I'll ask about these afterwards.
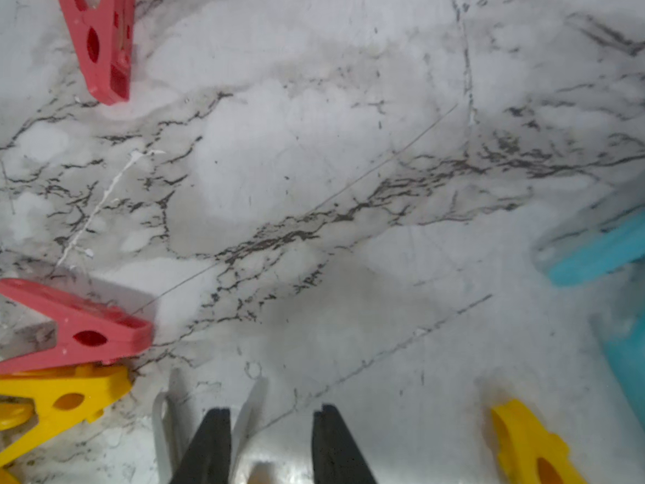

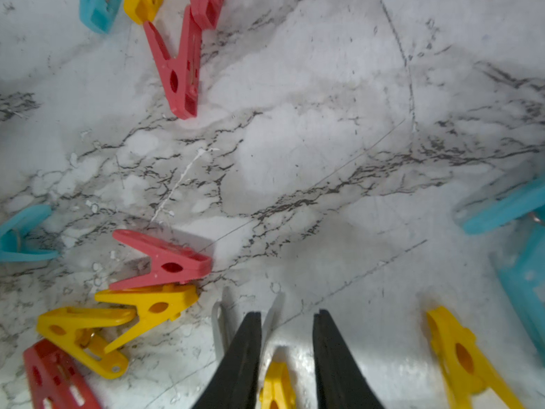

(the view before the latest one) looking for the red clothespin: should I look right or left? Left
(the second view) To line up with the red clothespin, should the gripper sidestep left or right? Left
